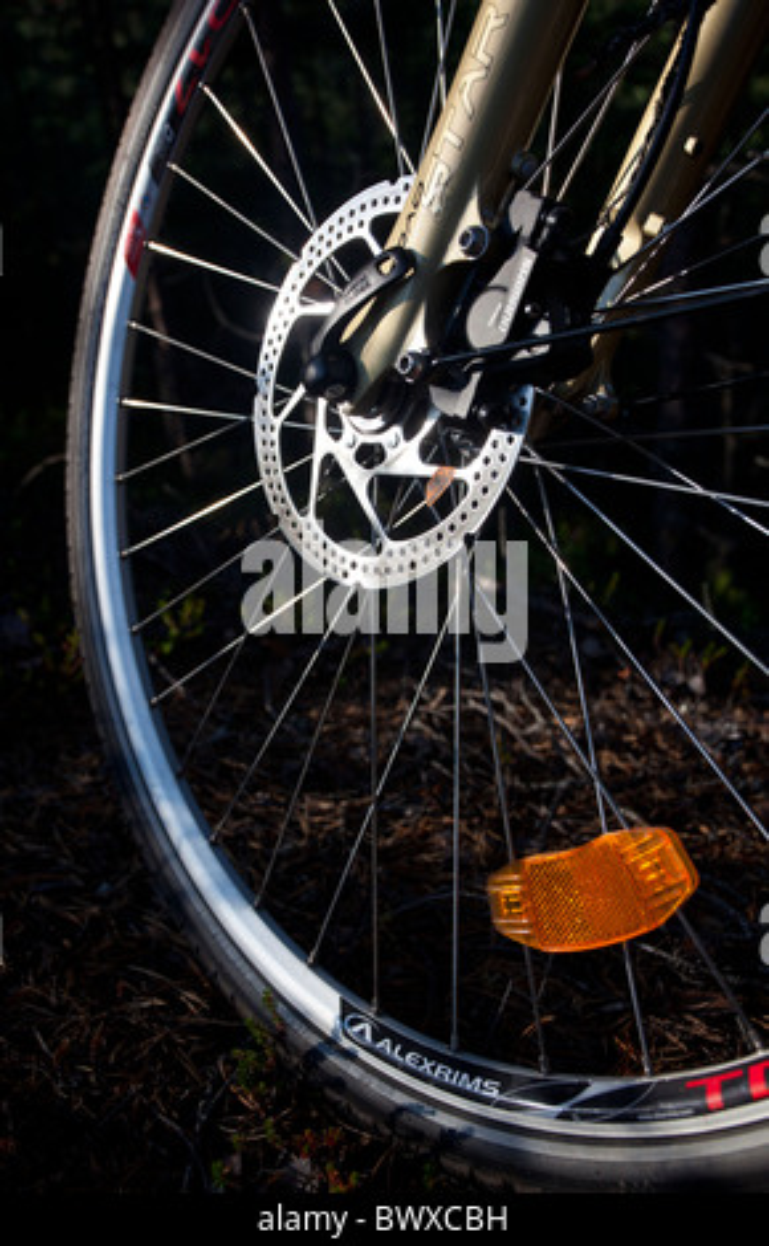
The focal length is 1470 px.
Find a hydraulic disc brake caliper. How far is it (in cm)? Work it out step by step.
Pixel: (529, 306)
Edge pixels: (460, 417), (566, 208)
Size in the image = √((566 − 460)² + (417 − 208)²) = 234 px
Real size ≈ 8.5 cm
Depth = focal length × real size ÷ size in the image = 1470 × 8.5 ÷ 234 = 53.4 cm
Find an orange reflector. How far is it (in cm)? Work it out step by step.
Pixel: (592, 892)
Edge pixels: (494, 915), (693, 868)
Size in the image = √((693 − 494)² + (915 − 868)²) = 204 px
Real size ≈ 7.5 cm
Depth = focal length × real size ÷ size in the image = 1470 × 7.5 ÷ 204 = 54.0 cm
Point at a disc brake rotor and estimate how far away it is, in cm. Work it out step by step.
Pixel: (361, 454)
Edge pixels: (314, 237), (404, 581)
Size in the image = √((404 − 314)² + (581 − 237)²) = 356 px
Real size ≈ 14.7 cm
Depth = focal length × real size ÷ size in the image = 1470 × 14.7 ÷ 356 = 60.7 cm
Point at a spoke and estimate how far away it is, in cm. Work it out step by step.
Pixel: (590, 751)
Edge pixels: (536, 470), (648, 1075)
Size in the image = √((648 − 536)² + (1075 − 470)²) = 615 px
Real size ≈ 23.7 cm
Depth = focal length × real size ÷ size in the image = 1470 × 23.7 ÷ 615 = 56.6 cm
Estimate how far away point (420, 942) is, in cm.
66.3
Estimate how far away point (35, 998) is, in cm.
62.8
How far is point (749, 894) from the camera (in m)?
0.67
